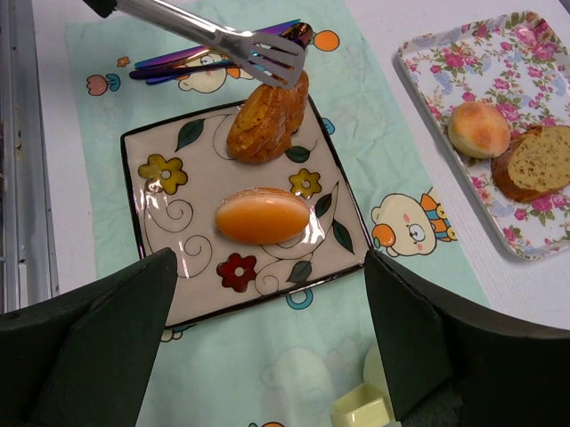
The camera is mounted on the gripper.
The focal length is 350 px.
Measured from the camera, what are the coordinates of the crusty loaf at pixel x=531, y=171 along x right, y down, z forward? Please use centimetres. [26.0, -5.0, 36.4]
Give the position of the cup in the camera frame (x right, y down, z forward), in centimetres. [5.1, 11.9, 21.9]
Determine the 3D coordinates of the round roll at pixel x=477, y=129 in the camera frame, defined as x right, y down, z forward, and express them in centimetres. [19.8, -9.2, 35.6]
